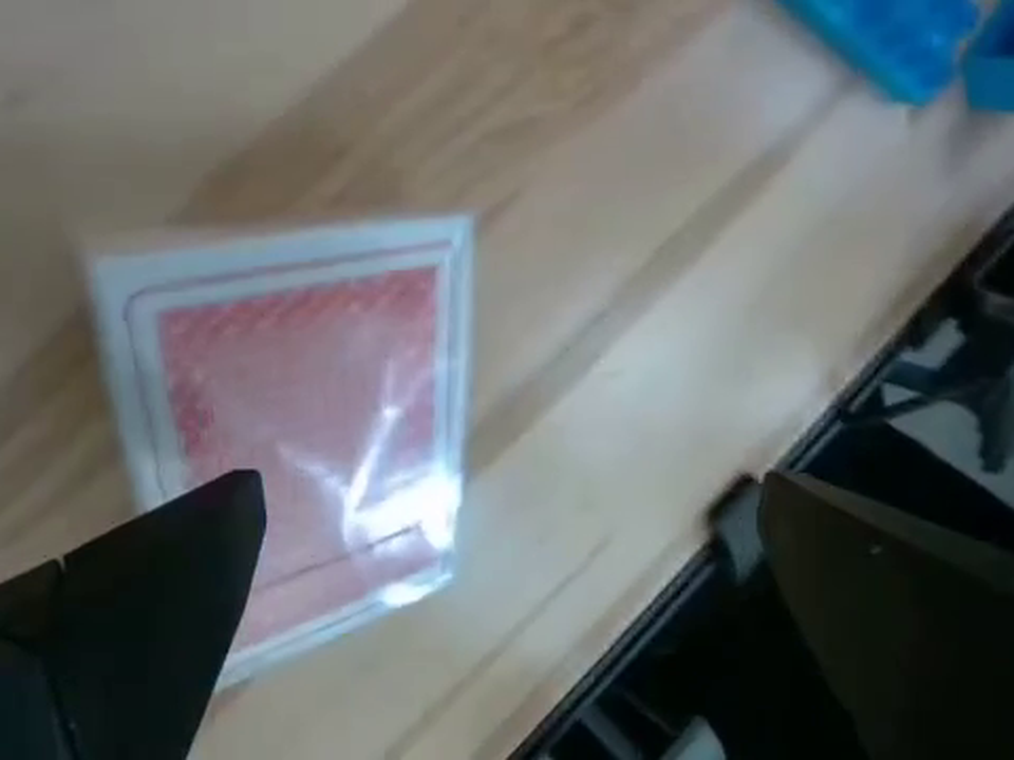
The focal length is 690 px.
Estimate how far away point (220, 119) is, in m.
0.116
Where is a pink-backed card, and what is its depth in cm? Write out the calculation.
Pixel: (294, 431)
Endpoints: (132, 472), (467, 401)
Size in pixels = √((467 − 132)² + (472 − 401)²) = 342 px
Actual size ≈ 7.1 cm
Distance from the camera = focal length × actual size ÷ size in pixels = 690 × 7.1 ÷ 342 = 14.3 cm
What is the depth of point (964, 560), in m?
0.073
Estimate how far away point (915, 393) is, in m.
0.310
